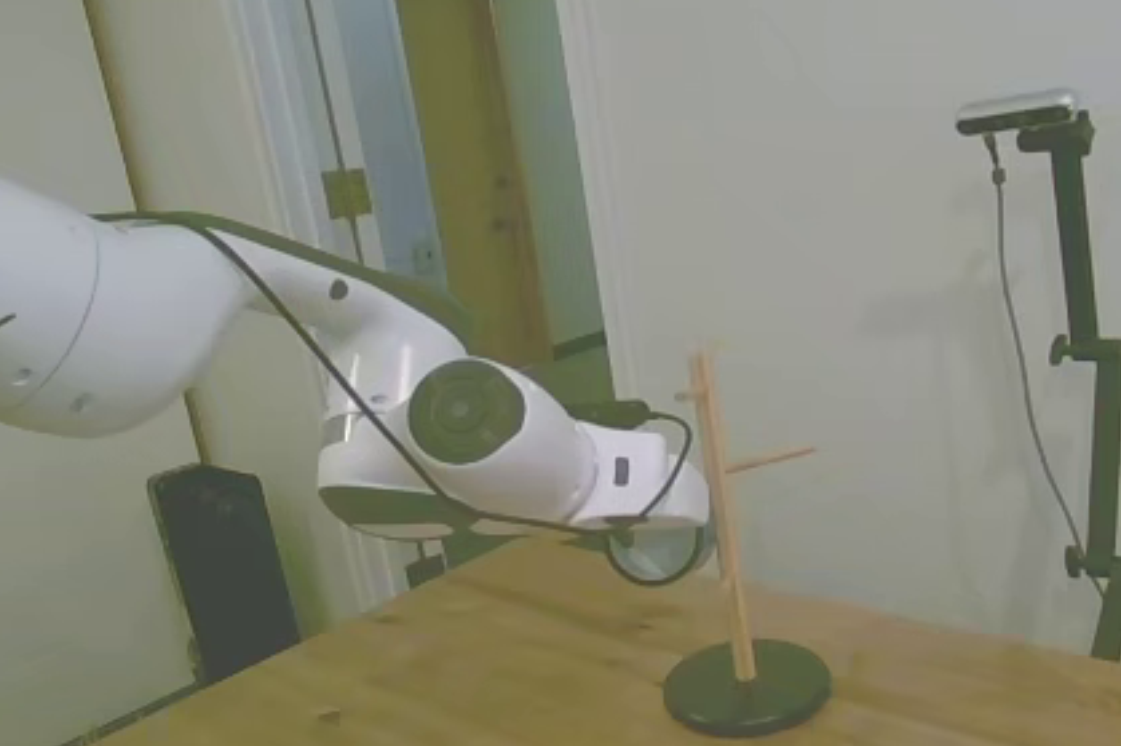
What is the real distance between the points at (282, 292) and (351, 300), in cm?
5.0
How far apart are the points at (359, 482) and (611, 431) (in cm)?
18.5
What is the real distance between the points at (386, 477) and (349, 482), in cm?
2.8
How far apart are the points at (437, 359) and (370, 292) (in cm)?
6.3
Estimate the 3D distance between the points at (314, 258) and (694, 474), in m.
0.317
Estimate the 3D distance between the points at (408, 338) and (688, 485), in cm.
23.3
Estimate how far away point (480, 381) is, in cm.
64.3
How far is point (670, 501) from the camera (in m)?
0.777
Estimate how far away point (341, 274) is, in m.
0.671
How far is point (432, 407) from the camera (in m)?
0.638
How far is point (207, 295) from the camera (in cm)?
55.9
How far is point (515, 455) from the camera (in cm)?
64.2
